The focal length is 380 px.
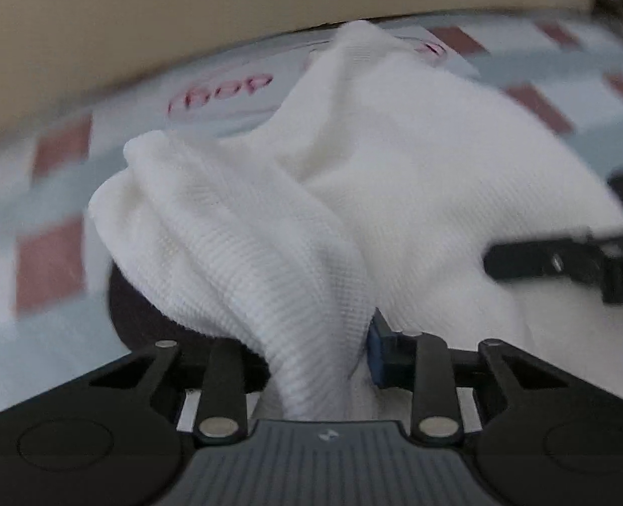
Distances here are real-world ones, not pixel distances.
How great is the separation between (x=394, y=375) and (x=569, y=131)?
0.316 meters

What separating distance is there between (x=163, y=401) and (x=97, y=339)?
14.9 cm

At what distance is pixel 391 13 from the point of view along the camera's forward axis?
1.230ft

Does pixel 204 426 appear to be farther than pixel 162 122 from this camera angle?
No

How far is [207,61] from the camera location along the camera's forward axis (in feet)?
1.141

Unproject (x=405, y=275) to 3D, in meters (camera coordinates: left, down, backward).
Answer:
(-0.042, 0.010, -0.168)

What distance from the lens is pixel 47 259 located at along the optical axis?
0.749 ft

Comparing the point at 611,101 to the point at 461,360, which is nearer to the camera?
the point at 461,360

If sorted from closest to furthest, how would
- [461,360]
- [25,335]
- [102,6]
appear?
[461,360] → [25,335] → [102,6]

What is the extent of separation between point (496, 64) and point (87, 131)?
1.423 feet

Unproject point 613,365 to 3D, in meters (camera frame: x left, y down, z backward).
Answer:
(-0.162, 0.063, -0.149)

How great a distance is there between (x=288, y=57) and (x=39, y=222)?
0.900 ft

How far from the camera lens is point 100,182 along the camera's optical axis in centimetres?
26.6

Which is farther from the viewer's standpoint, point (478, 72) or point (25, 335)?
point (478, 72)

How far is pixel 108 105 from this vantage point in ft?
1.075

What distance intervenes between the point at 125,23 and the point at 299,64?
18.1 cm

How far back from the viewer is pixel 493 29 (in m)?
0.395

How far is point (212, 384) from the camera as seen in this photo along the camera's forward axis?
7.8 cm

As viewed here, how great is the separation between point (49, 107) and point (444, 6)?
1.579 ft

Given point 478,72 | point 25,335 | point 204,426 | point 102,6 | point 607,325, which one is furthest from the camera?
point 478,72

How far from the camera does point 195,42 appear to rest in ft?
1.092

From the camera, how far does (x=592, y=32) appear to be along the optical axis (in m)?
0.426

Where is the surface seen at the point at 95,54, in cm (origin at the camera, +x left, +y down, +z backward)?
(21.9, -19.6, -29.6)
